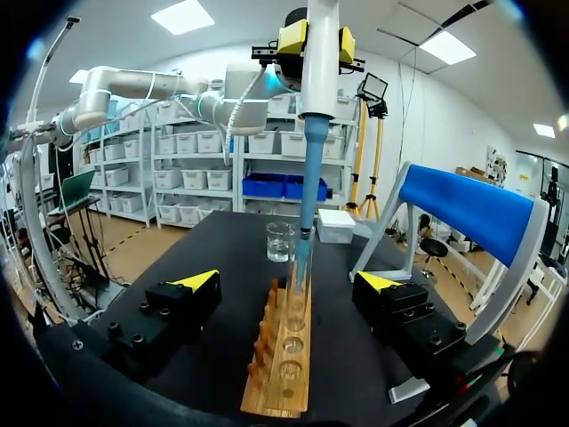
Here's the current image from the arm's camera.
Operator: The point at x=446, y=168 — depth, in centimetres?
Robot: 219.0 centimetres, roughly.
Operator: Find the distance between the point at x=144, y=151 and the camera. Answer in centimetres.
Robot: That's 200.5 centimetres.
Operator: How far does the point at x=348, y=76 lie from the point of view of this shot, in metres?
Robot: I'd say 1.932 metres.
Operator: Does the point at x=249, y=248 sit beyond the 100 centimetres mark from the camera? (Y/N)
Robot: N
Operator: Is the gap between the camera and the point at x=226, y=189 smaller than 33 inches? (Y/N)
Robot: N
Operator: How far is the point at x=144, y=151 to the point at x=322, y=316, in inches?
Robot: That's roughly 114.1 inches.
